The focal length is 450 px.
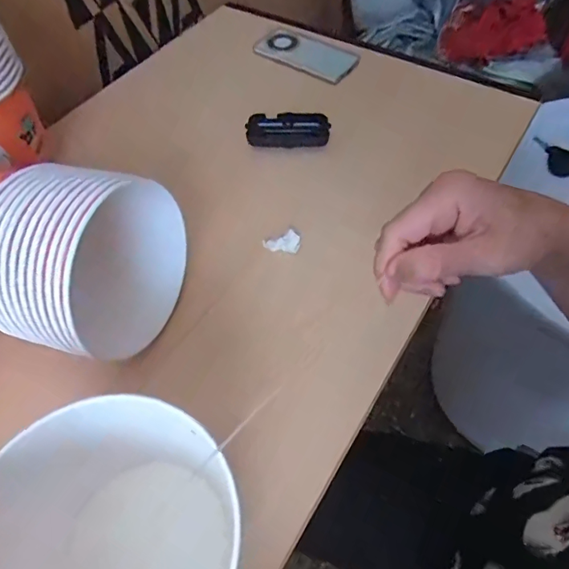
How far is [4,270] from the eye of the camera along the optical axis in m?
0.36

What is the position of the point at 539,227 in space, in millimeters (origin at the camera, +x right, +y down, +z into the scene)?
(162, -36, 288)

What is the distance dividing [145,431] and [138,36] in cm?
75.8

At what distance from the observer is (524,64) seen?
1.09m

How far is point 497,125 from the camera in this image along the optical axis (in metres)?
0.63

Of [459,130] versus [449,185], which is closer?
[449,185]

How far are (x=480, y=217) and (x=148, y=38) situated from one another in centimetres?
77.7

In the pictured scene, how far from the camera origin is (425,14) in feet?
3.91

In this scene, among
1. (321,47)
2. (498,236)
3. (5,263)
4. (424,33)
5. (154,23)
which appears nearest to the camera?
(498,236)

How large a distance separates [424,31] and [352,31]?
277mm

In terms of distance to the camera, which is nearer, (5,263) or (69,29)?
(5,263)

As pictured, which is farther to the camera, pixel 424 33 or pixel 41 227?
pixel 424 33

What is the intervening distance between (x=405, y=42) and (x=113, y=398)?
1.20 m

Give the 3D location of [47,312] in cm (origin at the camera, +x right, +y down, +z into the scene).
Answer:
(-19.7, 2.3, 37.6)

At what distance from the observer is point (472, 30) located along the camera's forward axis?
1.09 metres

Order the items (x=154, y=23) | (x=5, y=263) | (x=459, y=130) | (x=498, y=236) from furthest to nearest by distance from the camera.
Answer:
1. (x=154, y=23)
2. (x=459, y=130)
3. (x=5, y=263)
4. (x=498, y=236)

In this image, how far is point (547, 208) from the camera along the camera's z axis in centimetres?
28.9

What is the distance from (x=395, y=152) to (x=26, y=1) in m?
0.58

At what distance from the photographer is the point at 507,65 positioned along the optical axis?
108.3cm

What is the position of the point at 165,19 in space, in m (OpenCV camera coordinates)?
(-0.223, -0.496, 0.850)

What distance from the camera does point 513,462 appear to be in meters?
0.49

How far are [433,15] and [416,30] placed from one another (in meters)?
0.08

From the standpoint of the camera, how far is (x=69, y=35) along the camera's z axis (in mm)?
702
